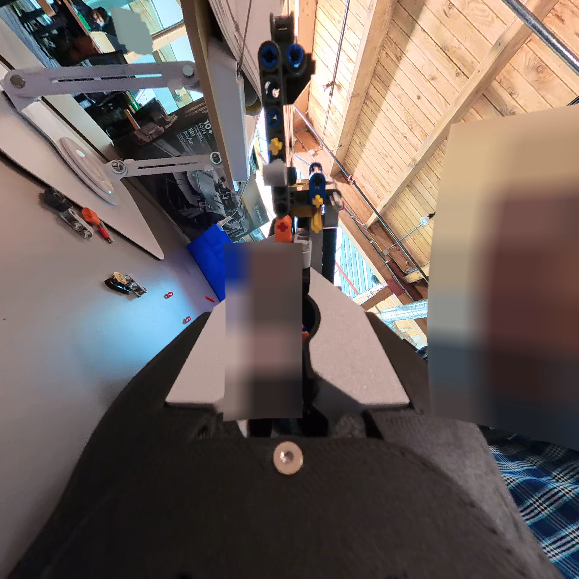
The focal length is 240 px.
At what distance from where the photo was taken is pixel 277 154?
0.100m

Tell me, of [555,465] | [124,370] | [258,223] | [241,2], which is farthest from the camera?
[258,223]

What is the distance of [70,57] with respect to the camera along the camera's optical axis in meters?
2.873

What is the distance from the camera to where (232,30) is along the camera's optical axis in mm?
177

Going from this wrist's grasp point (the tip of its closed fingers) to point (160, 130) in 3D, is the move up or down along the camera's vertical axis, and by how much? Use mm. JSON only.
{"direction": "up", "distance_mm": 328}

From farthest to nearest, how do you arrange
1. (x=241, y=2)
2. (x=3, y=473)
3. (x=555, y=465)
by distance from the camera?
(x=555, y=465)
(x=241, y=2)
(x=3, y=473)

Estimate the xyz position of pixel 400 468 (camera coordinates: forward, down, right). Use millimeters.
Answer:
(47, 35, 22)

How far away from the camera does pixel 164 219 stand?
0.565m

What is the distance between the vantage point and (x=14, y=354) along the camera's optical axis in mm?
97

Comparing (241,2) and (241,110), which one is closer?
(241,2)

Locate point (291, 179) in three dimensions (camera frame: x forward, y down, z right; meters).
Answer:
(0.116, -0.053, 0.001)

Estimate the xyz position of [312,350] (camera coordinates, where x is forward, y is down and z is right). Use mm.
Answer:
(78, 20, 8)

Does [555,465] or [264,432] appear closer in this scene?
[264,432]

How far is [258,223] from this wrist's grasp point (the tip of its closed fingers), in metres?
0.734

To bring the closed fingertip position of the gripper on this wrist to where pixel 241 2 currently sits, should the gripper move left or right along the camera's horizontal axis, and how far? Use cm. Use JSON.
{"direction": "left", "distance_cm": 3.5}

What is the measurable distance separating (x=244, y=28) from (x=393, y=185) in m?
3.769

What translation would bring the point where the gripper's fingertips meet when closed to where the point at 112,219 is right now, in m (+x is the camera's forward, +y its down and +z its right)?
(0.109, -0.059, -0.190)

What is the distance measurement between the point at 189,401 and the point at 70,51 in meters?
4.748

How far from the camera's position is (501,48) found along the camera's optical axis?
1702 millimetres

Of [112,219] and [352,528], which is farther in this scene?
[112,219]

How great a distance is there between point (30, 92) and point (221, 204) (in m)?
0.522

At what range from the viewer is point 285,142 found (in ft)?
0.330

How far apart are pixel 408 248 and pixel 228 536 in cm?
466.4

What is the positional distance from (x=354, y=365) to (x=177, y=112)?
2.240ft

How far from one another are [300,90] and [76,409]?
0.166 metres

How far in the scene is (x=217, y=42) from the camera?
184 mm

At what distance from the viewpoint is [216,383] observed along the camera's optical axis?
6.8cm
